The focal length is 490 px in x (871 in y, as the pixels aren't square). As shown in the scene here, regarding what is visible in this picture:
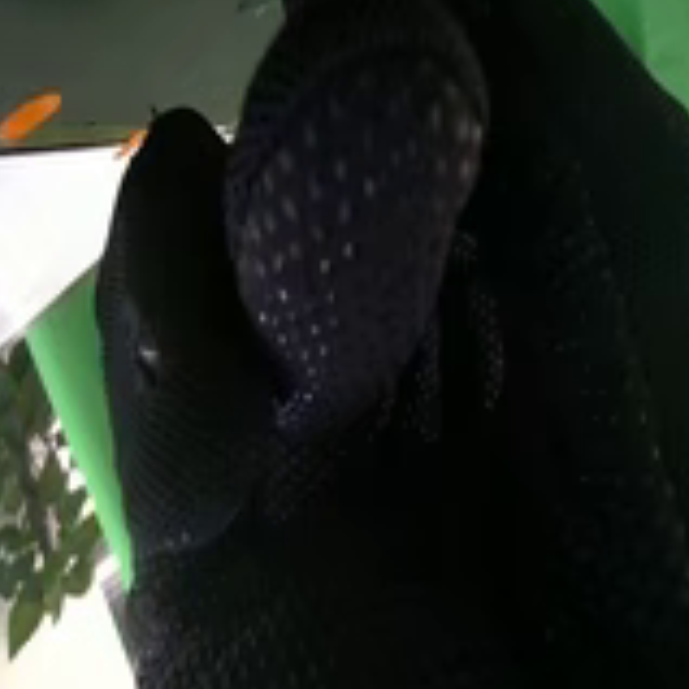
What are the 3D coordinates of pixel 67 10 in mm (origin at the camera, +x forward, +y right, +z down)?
(90, -53, -36)

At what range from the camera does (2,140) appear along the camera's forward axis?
0.12 m

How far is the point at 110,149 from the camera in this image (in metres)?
0.17

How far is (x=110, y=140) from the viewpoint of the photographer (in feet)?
0.55

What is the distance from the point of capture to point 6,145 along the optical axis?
11.9cm

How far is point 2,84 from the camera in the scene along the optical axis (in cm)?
9.7

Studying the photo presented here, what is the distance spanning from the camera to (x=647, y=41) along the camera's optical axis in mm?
1095

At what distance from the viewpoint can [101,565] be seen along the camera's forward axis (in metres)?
3.57

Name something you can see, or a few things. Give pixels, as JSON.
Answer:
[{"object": "black glove", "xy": [374, 526]}]

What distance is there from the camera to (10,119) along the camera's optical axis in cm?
11.0

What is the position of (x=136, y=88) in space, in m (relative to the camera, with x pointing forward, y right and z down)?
(0.147, -0.064, -0.044)
